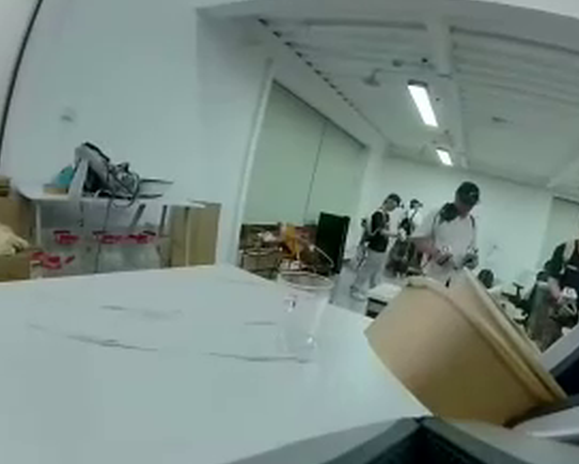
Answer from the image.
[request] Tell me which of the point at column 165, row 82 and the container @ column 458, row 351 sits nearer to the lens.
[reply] container @ column 458, row 351
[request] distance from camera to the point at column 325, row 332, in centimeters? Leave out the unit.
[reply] 51.8
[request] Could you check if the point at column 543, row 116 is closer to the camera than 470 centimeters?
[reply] Yep
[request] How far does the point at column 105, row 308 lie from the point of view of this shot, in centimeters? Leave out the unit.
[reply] 48.6
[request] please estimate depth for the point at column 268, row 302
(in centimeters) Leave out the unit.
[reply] 62.8
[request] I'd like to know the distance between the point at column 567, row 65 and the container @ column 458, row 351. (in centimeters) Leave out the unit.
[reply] 328.6
